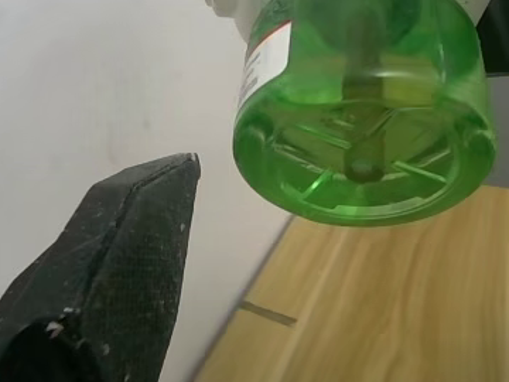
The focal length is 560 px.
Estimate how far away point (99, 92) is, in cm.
24.3
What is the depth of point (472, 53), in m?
0.101
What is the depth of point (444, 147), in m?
0.100
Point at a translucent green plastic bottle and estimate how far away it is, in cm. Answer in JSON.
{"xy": [364, 123], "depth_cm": 9.6}
